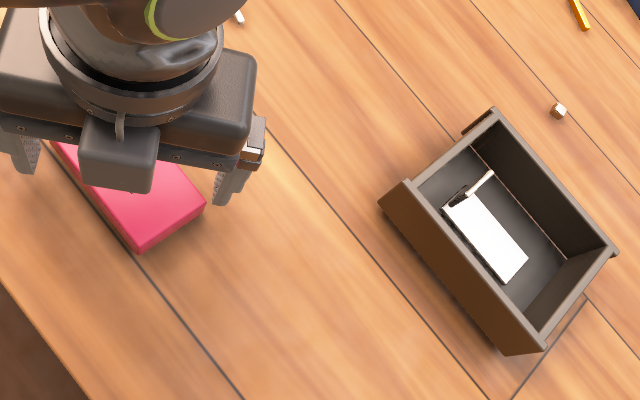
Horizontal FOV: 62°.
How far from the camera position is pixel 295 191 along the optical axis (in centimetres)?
41.1

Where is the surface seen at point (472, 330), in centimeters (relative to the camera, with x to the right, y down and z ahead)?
(12.0, 10.3, 42.0)

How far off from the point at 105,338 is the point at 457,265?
244 millimetres

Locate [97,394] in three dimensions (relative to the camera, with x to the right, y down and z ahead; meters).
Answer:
(-0.134, 0.117, 0.322)

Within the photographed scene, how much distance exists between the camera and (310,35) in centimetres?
46.8

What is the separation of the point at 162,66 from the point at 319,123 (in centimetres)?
26.4

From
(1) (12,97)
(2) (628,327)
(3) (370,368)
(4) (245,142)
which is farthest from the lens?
(2) (628,327)

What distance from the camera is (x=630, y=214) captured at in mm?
521

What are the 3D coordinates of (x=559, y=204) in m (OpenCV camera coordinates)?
(0.197, 0.004, 0.438)

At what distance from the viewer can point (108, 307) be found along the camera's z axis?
1.116 feet

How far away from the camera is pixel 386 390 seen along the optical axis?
0.381 metres

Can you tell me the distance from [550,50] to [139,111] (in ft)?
1.617

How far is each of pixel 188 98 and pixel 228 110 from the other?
3.1 cm

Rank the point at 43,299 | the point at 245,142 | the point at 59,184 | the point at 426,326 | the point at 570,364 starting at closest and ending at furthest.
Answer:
the point at 245,142 → the point at 43,299 → the point at 59,184 → the point at 426,326 → the point at 570,364

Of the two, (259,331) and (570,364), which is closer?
(259,331)

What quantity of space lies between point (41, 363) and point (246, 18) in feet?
2.640

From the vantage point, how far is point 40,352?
0.963 m

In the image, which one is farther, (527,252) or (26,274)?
(527,252)

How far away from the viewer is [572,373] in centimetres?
43.7

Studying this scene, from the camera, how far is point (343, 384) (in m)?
0.372

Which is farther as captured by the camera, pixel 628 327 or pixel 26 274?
pixel 628 327

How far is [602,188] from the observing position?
1.710 ft

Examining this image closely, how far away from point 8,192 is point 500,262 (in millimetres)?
364
